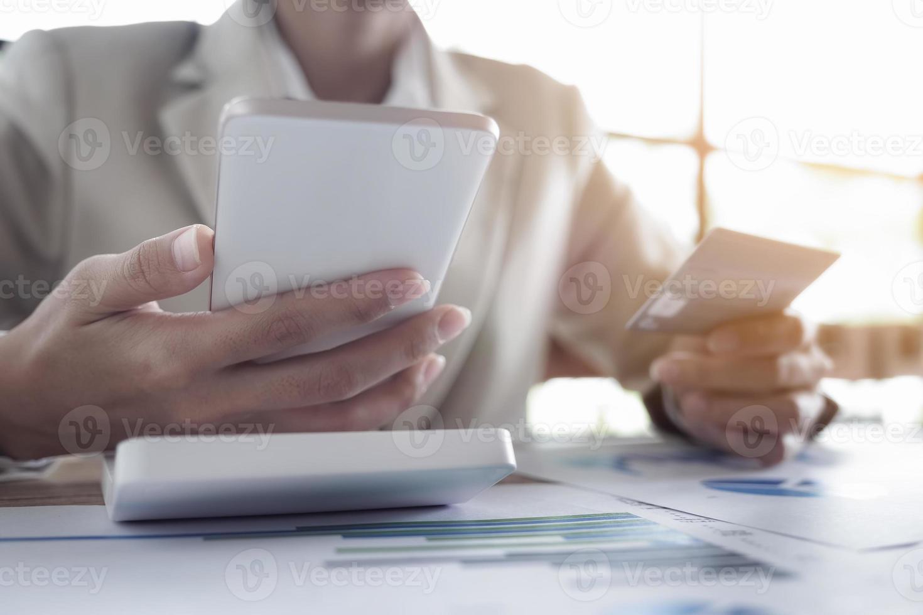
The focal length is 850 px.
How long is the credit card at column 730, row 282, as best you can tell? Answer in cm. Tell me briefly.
I'd put the credit card at column 730, row 282 at 8.2 cm.
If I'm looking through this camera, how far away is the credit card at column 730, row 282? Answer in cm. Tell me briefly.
31.8 cm from the camera.
